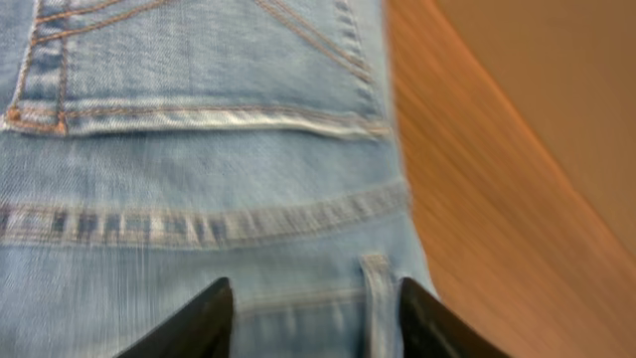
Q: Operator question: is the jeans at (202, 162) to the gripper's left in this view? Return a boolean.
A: true
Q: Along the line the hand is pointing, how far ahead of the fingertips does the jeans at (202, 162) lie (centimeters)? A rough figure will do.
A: 8
